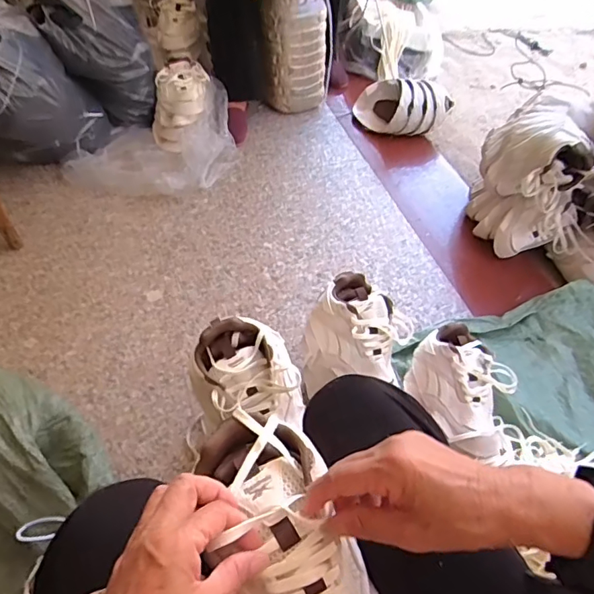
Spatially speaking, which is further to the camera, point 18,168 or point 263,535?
point 18,168

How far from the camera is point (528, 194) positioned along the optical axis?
41.25 inches

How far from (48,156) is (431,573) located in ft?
4.310

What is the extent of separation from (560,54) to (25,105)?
2243mm

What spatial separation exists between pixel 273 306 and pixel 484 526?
0.771m

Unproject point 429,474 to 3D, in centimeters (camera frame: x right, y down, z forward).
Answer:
(8.3, 11.1, 30.8)

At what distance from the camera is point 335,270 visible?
3.684 feet

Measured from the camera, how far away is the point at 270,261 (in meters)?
1.130

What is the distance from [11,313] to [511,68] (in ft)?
6.619

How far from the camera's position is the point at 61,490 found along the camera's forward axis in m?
0.710

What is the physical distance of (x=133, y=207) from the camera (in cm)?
122.8

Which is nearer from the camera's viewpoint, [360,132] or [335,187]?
[335,187]

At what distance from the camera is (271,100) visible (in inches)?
59.77

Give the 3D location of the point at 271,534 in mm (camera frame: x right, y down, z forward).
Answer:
(-19, 171, 354)

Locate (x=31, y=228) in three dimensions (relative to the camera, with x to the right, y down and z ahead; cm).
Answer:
(-63.1, -16.3, 116.7)

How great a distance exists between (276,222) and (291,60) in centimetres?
52.1

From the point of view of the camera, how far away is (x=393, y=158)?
150.7 centimetres

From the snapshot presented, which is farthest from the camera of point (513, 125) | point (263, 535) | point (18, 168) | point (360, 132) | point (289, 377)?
point (360, 132)

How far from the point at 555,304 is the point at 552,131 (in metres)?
0.356

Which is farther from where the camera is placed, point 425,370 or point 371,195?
point 371,195

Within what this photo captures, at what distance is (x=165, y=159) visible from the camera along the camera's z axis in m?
1.329

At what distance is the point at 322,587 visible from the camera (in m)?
0.342

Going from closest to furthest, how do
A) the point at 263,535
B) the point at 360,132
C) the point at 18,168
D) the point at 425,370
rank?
1. the point at 263,535
2. the point at 425,370
3. the point at 18,168
4. the point at 360,132
